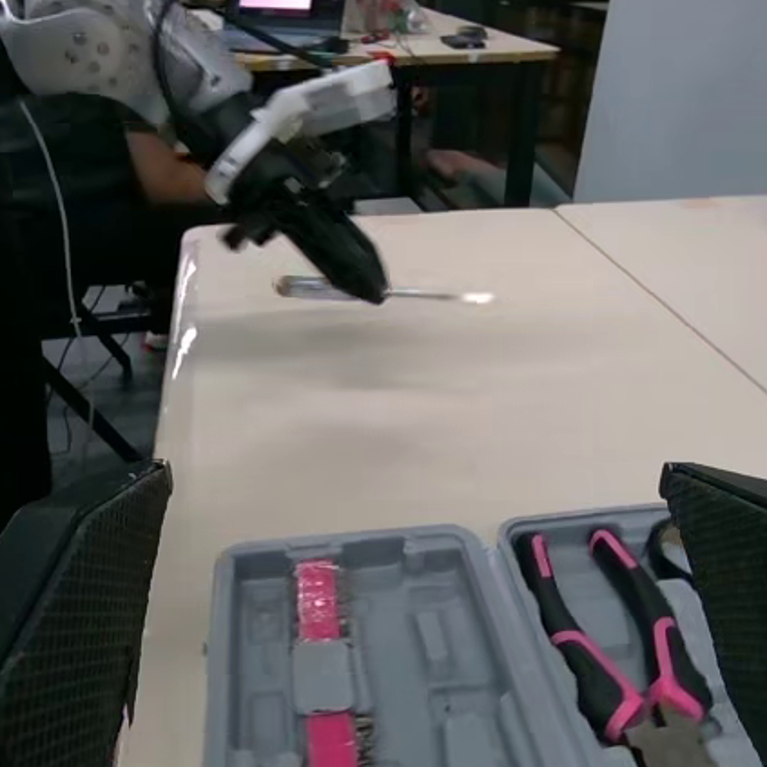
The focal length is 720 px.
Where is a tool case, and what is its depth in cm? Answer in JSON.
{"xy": [483, 757], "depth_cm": 24.5}
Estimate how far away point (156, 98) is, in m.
0.39
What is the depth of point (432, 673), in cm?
28.0
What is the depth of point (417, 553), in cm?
32.3
